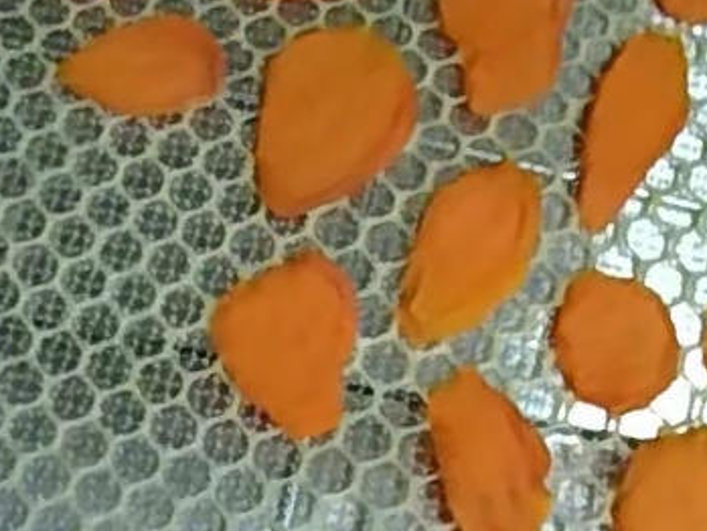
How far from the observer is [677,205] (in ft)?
1.77

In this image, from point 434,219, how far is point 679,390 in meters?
0.12

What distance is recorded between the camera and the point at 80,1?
1.808 ft

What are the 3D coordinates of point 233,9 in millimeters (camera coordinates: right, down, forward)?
(-55, -118, 557)

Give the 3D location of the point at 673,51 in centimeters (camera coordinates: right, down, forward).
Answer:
(14.4, -9.6, 55.3)

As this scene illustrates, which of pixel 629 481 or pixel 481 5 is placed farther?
pixel 481 5

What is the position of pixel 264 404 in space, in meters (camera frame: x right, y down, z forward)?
(-0.036, 0.056, 0.501)

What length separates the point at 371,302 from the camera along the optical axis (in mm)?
517

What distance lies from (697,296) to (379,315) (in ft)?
0.45

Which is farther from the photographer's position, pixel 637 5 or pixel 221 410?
pixel 637 5

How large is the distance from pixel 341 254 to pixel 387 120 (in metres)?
0.06

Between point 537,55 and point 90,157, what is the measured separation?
0.674 feet

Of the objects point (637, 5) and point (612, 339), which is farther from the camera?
point (637, 5)

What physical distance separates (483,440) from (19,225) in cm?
21.5

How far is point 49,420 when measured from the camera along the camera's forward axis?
0.50 metres

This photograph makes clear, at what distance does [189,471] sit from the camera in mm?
493

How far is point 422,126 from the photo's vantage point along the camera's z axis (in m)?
0.54

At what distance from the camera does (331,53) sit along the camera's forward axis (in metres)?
0.54

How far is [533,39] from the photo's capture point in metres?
0.56

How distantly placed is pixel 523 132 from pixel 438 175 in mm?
43

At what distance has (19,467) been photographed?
0.49 m
